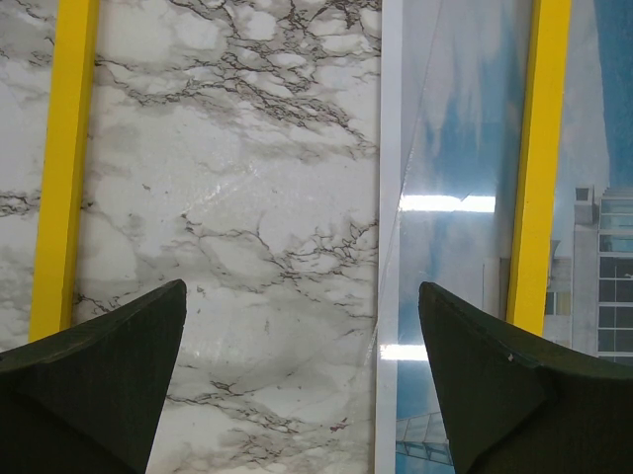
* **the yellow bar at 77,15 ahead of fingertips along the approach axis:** 19.7 centimeters
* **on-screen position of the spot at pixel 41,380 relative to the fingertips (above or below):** below
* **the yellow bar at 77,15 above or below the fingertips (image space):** above
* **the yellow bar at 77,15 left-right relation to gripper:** left
